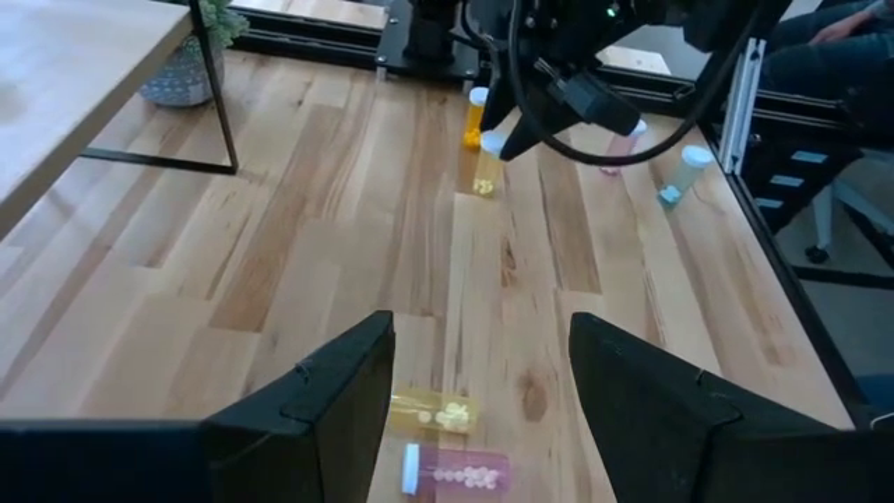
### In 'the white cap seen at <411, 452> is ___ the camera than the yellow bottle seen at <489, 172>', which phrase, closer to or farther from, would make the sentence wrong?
farther from

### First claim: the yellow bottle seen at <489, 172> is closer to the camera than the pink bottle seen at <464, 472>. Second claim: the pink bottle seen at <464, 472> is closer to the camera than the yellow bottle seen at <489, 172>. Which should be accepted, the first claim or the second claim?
the second claim

